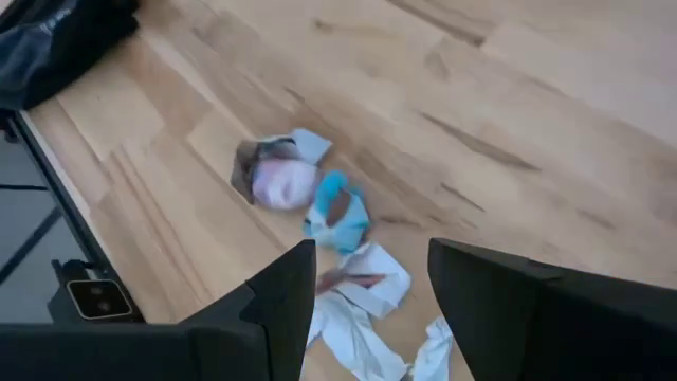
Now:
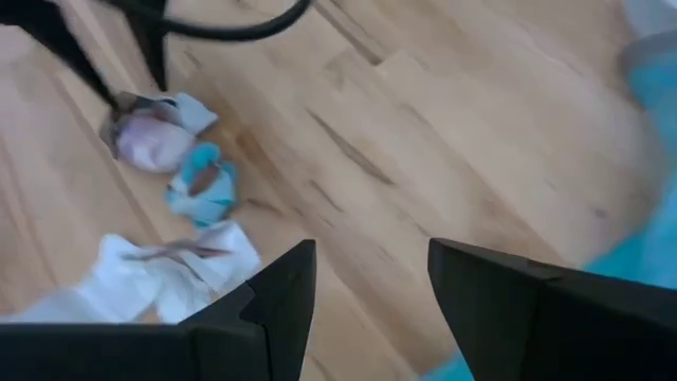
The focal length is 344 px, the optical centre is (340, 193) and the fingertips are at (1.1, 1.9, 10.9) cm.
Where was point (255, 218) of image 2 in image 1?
[393, 235]
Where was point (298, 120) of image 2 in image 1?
[411, 125]
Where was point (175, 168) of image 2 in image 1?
[308, 202]
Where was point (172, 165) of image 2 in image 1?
[305, 200]
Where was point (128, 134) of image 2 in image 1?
[260, 180]
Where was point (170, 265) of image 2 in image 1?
[330, 296]
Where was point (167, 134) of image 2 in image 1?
[292, 171]
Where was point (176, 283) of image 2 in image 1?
[335, 312]
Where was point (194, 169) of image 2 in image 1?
[327, 200]
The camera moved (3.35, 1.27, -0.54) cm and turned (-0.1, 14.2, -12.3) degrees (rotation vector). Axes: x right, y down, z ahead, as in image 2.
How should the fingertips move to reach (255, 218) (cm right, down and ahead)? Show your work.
Match in image 1: (393, 235)
Lens distortion: small
Without the rotation = (393, 235) rotated by (0.1, -14.2, 12.3) degrees = (298, 235)
Shift in x = 298 - 255 = 43 px
Pixels from centre = 298 - 340 = -42 px
Depth = (focal length * move right - pixels from centre * move ahead) / shift = (344 * 3.35 - (-42) * (-0.54)) / 43 = (1152.4 - 22.68) / 43 = 1129.72 / 43 = 26.3 cm
Right of the camera = (x - centre x) * depth / focal length = (255 - 340) * 26.3 / 344 = -6.5 cm
Down from the camera = (y - centre y) * depth / focal length = (218 - 193) * 26.3 / 344 = 1.9 cm
From the fingertips = (right, down, depth) - fingertips = (-6.5, 1.9, 26.3) - (1.1, 1.9, 10.9) = (-7.6, 0.0, 15.4) cm
Would closing now pinch that exact spot? no
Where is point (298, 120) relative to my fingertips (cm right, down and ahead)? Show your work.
Match in image 1: (411, 125)
Lens distortion: small
Without the rotation = (411, 125) rotated by (0.1, -14.2, 12.3) degrees = (338, 133)
Shift in x = 338 - 298 = 40 px
Pixels from centre = 338 - 340 = -2 px
Depth = (focal length * move right - pixels from centre * move ahead) / shift = (344 * 3.35 - (-2) * (-0.54)) / 40 = (1152.4 - 1.08) / 40 = 1151.32 / 40 = 28.8 cm
Right of the camera = (x - centre x) * depth / focal length = (298 - 340) * 28.8 / 344 = -3.5 cm
Down from the camera = (y - centre y) * depth / focal length = (120 - 193) * 28.8 / 344 = -6.1 cm
From the fingertips = (right, down, depth) - fingertips = (-3.5, -6.1, 28.8) - (1.1, 1.9, 10.9) = (-4.6, -8.0, 17.9) cm
Would closing now pinch that exact spot? no
